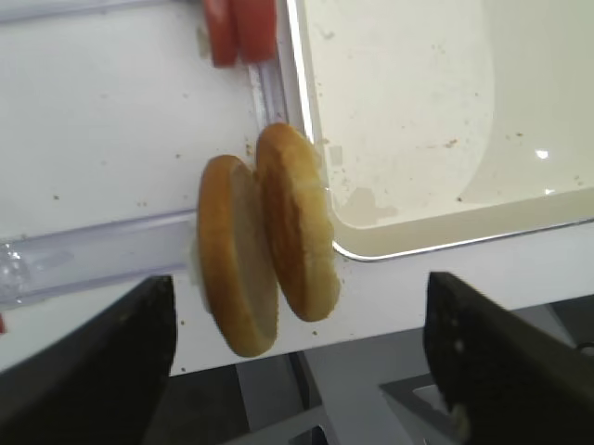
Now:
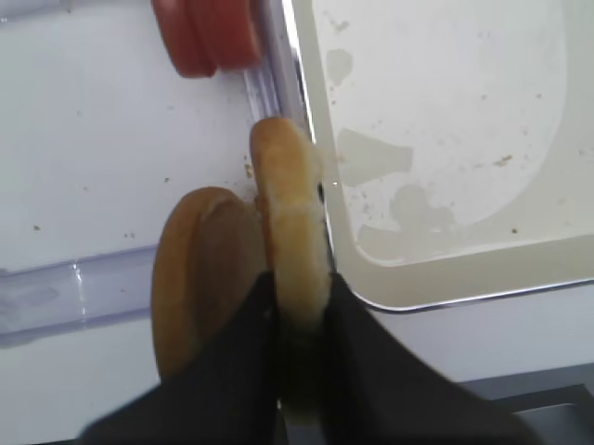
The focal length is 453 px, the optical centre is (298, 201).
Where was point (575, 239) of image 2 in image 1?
[503, 207]
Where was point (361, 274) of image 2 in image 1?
[340, 235]
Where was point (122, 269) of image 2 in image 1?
[134, 233]
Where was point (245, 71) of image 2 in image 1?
[249, 65]
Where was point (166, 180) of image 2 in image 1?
[177, 156]
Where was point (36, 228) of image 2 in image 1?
[55, 197]
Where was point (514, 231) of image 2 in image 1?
[459, 199]
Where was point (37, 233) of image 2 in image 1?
[55, 201]
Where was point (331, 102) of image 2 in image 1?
[319, 94]
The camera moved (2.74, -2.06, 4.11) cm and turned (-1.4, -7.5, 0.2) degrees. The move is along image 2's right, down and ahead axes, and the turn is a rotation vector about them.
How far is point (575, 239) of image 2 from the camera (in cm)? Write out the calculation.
Match in image 1: (503, 207)
Lens distortion: small
With the camera's turn undone = (503, 207) rotated by (1.4, 7.5, -0.2) degrees = (579, 195)
Disparity in y = 195 - 239 = -44 px
Pixels from centre = 195 - 201 = -6 px
Depth = (focal length * move down - pixels from centre * move ahead) / disparity = (453 * (-2.06) - (-6) * 4.11) / (-44) = (-933.18 - (-24.66)) / (-44) = -908.52 / (-44) = 20.6 cm
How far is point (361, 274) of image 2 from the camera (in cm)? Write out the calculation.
Match in image 1: (340, 235)
Lens distortion: small
With the camera's turn undone = (340, 235) rotated by (1.4, 7.5, -0.2) degrees = (401, 224)
Disparity in y = 224 - 274 = -50 px
Pixels from centre = 224 - 201 = 23 px
Depth = (focal length * move down - pixels from centre * move ahead) / disparity = (453 * (-2.06) - 23 * 4.11) / (-50) = (-933.18 - 94.53) / (-50) = -1027.71 / (-50) = 20.6 cm
